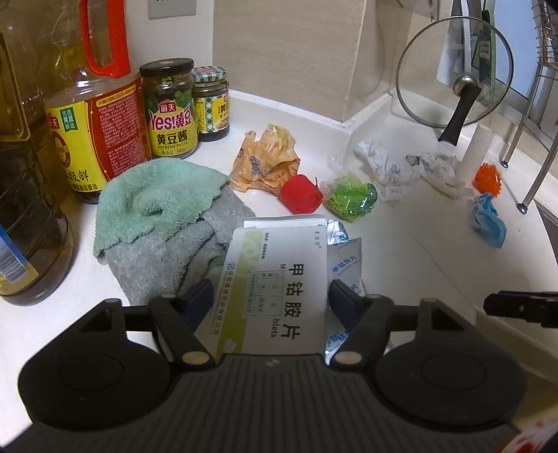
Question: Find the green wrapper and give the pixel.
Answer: (352,197)

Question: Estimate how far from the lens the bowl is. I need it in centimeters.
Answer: I don't see the bowl anywhere in the frame.

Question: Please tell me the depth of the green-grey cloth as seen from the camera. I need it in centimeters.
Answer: 18.3 cm

